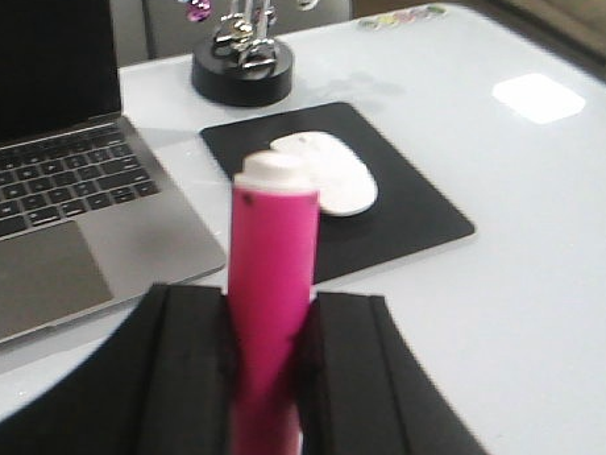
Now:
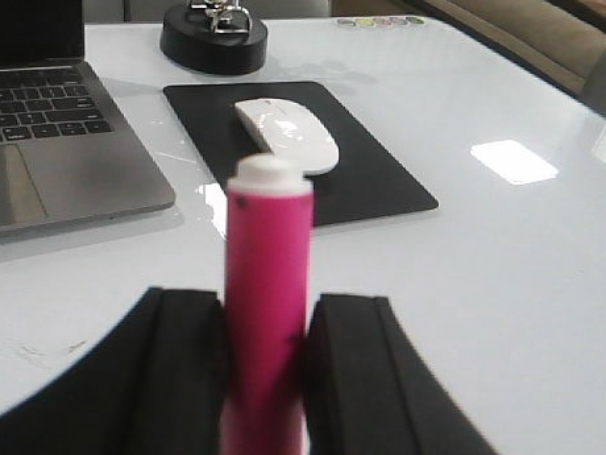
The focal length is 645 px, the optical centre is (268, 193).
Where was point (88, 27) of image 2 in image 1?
[122, 72]
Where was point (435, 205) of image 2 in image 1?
[471, 230]
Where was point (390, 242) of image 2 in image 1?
[433, 278]
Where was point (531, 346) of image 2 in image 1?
[577, 377]
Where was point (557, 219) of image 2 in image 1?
[594, 230]
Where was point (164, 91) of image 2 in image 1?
[200, 135]
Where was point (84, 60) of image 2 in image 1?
[123, 113]
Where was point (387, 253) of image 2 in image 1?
[432, 292]
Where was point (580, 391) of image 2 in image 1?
out of view
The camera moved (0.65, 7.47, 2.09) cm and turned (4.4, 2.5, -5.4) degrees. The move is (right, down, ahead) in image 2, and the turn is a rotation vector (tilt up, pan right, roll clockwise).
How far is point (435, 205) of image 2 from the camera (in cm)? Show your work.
Match in image 1: (471, 230)
Lens distortion: small
With the camera's turn undone = (471, 230) rotated by (-4.4, -2.5, 5.4) degrees = (435, 297)
Disparity in y = 297 - 205 = 92 px
Pixels from centre = 297 - 193 = 104 px
Depth = (focal length × move down - pixels from centre × move ahead) / disparity = (645 × 7.47 - 104 × 2.09) / 92 = (4818.15 - 217.36) / 92 = 4600.79 / 92 = 50.0 cm
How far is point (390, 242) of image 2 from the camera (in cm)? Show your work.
Match in image 1: (433, 278)
Lens distortion: small
With the camera's turn undone = (433, 278) rotated by (-4.4, -2.5, 5.4) degrees = (394, 342)
Disparity in y = 342 - 242 = 100 px
Pixels from centre = 342 - 193 = 149 px
Depth = (focal length × move down - pixels from centre × move ahead) / disparity = (645 × 7.47 - 149 × 2.09) / 100 = (4818.15 - 311.41) / 100 = 4506.74 / 100 = 45.1 cm
